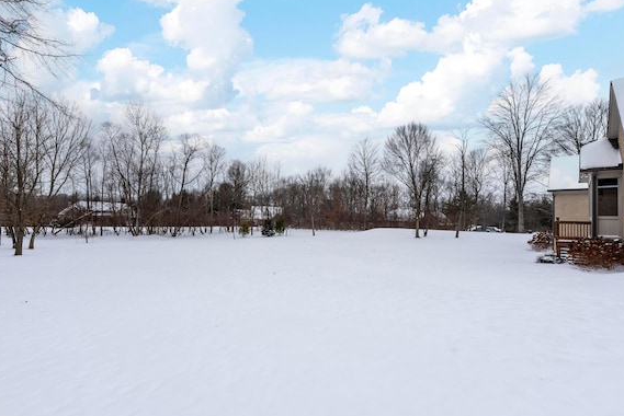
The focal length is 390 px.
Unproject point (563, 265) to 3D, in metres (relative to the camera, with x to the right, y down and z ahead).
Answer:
(8.81, 2.02, 13.55)

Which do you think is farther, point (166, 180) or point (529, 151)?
point (166, 180)

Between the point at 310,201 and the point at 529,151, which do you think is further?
the point at 310,201

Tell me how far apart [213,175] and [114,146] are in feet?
34.1

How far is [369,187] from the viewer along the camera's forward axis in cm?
4808

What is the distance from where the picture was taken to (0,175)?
828 inches

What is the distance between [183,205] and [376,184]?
23053 mm

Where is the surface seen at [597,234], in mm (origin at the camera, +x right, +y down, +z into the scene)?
(10555, 995, 14284)

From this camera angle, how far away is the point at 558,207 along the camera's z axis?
19.0m

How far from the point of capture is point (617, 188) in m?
13.9

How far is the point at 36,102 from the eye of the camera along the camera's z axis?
20.7 ft

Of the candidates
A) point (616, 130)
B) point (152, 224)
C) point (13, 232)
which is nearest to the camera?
point (616, 130)

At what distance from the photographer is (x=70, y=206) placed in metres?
39.3

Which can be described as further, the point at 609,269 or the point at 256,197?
the point at 256,197

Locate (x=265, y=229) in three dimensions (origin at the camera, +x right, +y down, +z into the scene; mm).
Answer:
(-3914, 1823, 33529)

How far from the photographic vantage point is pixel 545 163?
35.7 metres

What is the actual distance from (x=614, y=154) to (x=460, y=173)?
25032 millimetres

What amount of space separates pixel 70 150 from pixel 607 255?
3143 centimetres

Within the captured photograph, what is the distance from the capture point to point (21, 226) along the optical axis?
2088cm

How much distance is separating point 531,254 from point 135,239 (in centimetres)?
2948

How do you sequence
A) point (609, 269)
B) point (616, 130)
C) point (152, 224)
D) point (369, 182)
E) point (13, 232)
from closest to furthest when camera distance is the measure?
point (609, 269)
point (616, 130)
point (13, 232)
point (152, 224)
point (369, 182)

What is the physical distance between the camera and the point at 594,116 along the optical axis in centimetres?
3557

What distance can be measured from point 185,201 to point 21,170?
72.4 feet
